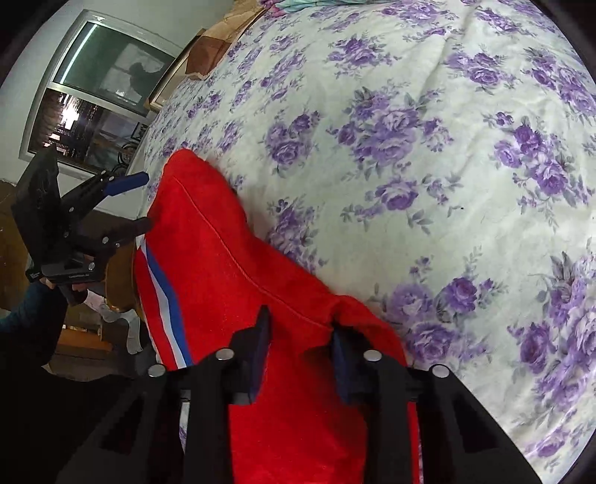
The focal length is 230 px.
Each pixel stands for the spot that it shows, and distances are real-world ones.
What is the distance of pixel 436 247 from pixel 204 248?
0.15 metres

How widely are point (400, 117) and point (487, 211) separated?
0.07m

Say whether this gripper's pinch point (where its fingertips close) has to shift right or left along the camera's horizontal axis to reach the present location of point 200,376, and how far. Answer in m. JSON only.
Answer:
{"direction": "left", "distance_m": 0.034}

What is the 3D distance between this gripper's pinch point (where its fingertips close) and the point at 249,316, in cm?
3.1

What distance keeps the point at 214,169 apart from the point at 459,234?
0.662 ft

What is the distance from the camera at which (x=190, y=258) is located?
0.579ft

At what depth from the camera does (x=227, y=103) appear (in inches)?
10.08

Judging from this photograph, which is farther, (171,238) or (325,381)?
(171,238)

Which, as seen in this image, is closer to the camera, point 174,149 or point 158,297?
point 158,297

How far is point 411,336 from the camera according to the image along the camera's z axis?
0.297 ft

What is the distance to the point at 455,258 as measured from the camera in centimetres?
8.4

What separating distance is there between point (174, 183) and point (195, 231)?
6.5 centimetres

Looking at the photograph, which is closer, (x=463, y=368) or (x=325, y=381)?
(x=463, y=368)

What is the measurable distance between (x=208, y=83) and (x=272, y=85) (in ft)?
1.04

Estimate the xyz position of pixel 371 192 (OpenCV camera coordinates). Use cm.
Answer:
(3.8, -3.3, 11.6)

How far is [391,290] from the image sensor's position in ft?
0.33

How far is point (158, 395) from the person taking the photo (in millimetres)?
51

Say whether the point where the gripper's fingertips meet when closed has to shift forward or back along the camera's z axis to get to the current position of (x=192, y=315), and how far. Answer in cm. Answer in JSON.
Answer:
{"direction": "forward", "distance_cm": 4.1}

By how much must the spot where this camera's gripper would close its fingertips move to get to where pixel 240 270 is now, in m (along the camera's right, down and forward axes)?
(-0.036, -0.027, 0.004)

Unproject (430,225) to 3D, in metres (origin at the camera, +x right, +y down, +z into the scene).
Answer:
(0.060, -0.013, 0.093)

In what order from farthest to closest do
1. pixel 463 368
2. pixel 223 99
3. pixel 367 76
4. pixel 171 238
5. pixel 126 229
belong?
pixel 223 99 > pixel 171 238 > pixel 126 229 > pixel 367 76 > pixel 463 368

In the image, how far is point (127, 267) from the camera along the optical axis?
0.69 metres

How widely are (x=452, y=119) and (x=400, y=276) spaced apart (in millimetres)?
92

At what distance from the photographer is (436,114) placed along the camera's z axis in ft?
0.31

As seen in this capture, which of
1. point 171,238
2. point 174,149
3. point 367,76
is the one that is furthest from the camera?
point 174,149

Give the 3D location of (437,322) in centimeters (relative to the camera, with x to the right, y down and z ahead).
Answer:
(6.0, 3.0, 8.4)

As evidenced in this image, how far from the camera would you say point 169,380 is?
6.3 cm
